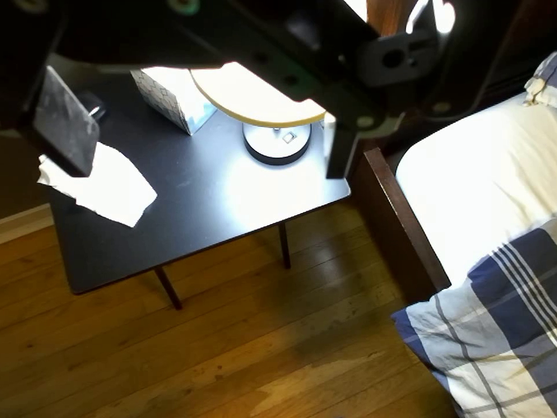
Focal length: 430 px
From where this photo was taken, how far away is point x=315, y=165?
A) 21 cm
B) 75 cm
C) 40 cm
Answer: B
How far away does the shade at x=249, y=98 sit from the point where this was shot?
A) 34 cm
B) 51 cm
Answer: B
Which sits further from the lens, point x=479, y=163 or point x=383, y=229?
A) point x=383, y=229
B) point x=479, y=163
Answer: A
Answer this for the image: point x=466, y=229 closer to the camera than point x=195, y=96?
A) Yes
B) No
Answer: B
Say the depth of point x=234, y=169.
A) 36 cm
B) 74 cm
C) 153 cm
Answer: B
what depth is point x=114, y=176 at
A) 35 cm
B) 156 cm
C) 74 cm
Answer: C
